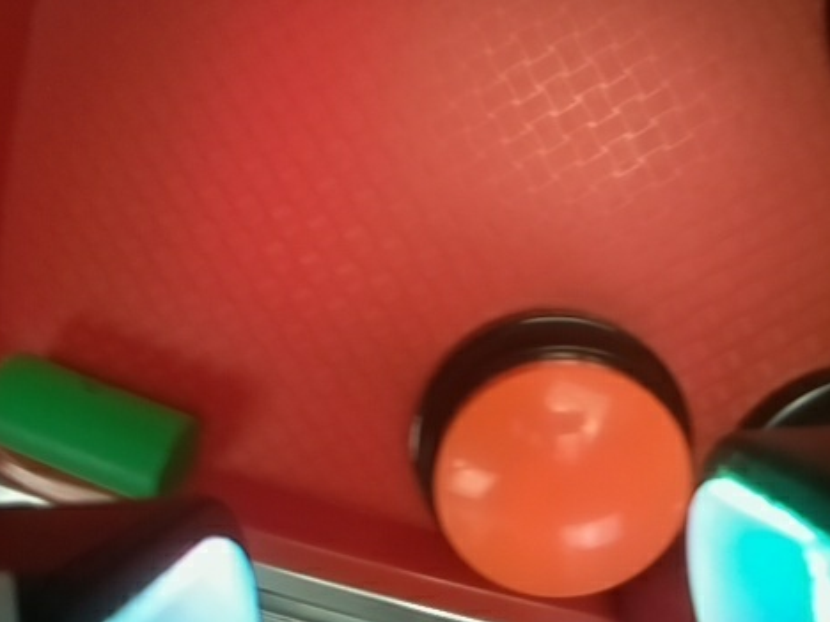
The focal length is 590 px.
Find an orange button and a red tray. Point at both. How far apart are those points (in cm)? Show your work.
Orange button: at (563, 466), depth ≈ 15.8 cm
Red tray: at (270, 142), depth ≈ 17.2 cm
Difference across the image ≈ 12.5 cm
Depth difference = 17.2 - 15.8 = 1.4 cm
Total distance = √(difference across the image² + depth difference²) = √(12.5² + 1.4²) = 12.6 cm
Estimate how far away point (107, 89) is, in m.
0.169
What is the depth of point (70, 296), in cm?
18.1
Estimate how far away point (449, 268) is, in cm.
17.9
